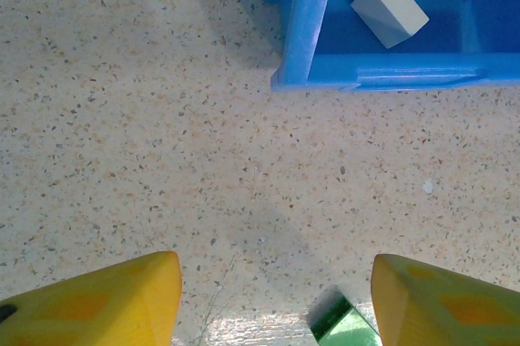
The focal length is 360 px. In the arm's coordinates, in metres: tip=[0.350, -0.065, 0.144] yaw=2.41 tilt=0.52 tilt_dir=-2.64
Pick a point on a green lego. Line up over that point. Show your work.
Green lego: at (343, 335)
Where the gripper would land: (236, 200)
Gap right in the image ≈ 0.066 m
Gap up in the image ≈ -0.084 m
Image right, in the arm's axes = (cos(yaw), sin(yaw)) = (cos(2.41), sin(2.41)) = (-0.744, 0.668)
Image up, in the arm's axes = (-sin(yaw), cos(yaw)) = (-0.668, -0.744)
Move = gap right · image right + gap up · image up = 0.066 · (-0.744, 0.668) + (-0.084) · (-0.668, -0.744) = (0.007, 0.107) m
Target = tip + move = (0.350, -0.065) + (0.007, 0.107) = (0.357, 0.042) m
Length of the move = √(0.007² + 0.107²) = 0.107 m
Lined up before moving (within 0.02 m)? 0.107 ≥ 0.02, so no
